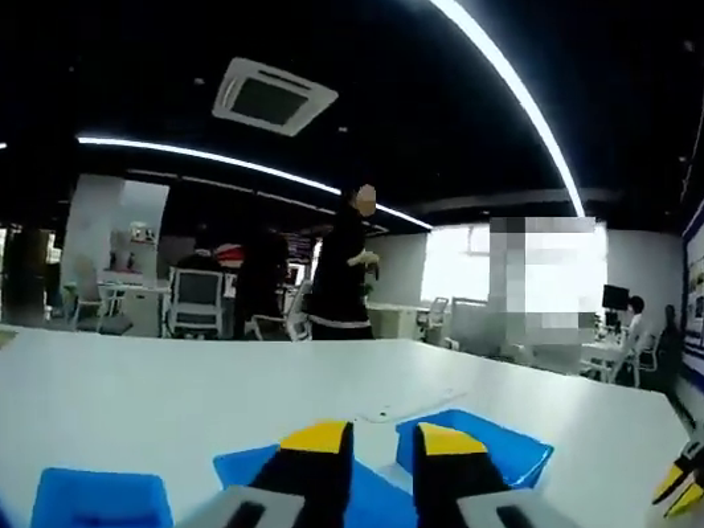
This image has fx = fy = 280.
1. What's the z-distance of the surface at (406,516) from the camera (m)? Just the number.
0.149
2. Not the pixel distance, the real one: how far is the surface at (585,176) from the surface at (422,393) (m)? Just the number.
3.761
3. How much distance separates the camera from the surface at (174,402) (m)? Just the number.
0.341
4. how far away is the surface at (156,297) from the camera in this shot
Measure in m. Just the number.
2.317
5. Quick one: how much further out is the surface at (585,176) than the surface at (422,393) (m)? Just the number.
1.992
